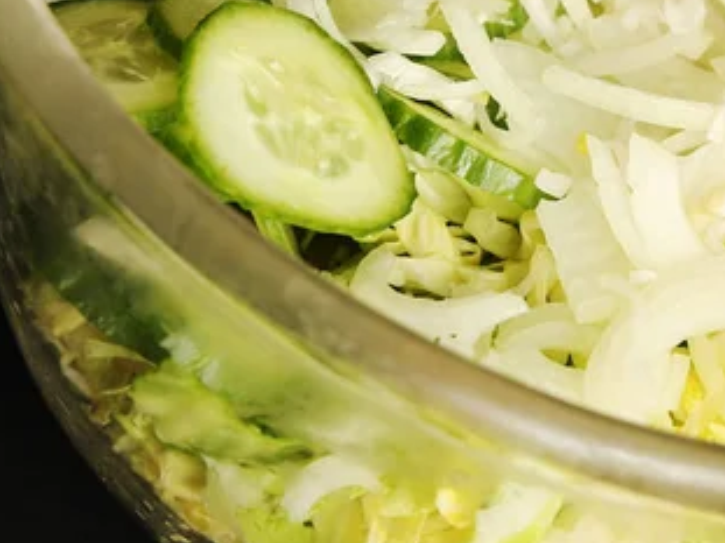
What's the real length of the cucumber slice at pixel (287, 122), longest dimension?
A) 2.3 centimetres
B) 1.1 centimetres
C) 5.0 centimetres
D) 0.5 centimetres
C

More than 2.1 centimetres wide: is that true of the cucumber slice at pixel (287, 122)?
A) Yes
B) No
A

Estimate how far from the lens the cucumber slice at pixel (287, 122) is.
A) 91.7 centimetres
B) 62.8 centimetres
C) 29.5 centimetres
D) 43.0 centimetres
D

